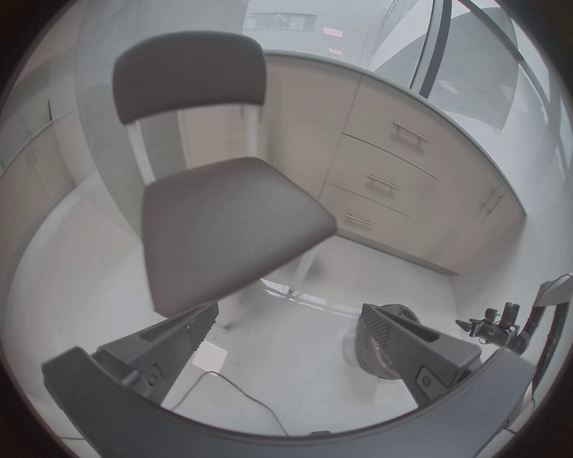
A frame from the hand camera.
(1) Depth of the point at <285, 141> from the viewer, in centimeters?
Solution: Around 58.2 cm.
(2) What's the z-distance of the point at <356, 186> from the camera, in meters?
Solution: The depth is 0.630 m.
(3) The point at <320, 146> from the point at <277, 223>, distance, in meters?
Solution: Roughly 0.440 m.
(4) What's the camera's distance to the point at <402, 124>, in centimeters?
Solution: Depth: 39.7 cm.
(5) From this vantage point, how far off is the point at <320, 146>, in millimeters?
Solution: 559 mm or so.
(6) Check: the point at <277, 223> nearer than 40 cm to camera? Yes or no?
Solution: Yes
